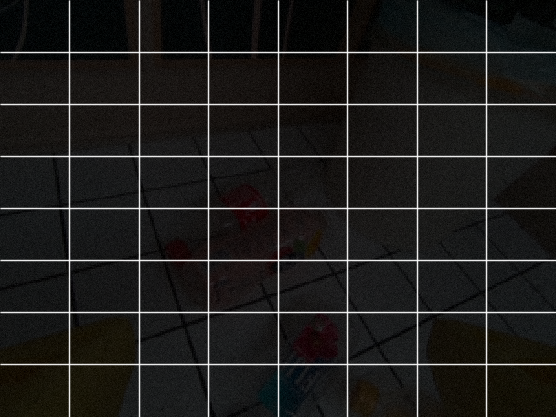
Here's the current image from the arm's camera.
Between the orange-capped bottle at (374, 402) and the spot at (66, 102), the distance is 52.9 centimeters.
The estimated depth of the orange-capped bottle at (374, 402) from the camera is 31.8 centimeters.
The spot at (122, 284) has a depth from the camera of 38.2 centimeters.
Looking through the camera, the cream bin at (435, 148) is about 36.2 centimeters away.
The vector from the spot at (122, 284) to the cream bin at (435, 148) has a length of 37.1 centimeters.
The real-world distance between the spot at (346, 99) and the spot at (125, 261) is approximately 54.1 centimeters.
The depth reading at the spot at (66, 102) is 47.4 centimeters.
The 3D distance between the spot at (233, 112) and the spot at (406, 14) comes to 35.4 centimeters.
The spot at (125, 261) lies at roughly 40.0 centimeters from the camera.
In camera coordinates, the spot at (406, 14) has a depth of 32.5 centimeters.
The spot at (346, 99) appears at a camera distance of 72.1 centimeters.
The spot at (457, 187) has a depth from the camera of 39.0 centimeters.
